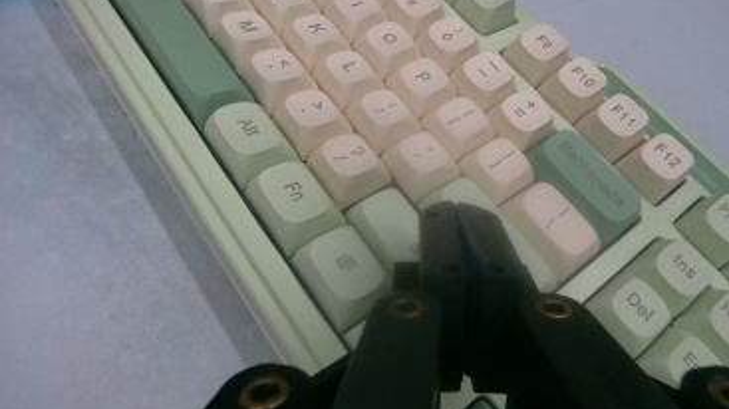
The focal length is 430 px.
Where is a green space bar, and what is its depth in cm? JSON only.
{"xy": [197, 74], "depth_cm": 12.1}
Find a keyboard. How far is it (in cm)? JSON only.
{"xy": [334, 108], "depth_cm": 12.5}
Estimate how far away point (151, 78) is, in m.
0.125
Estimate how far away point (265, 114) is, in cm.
12.1
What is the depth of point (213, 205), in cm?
11.2
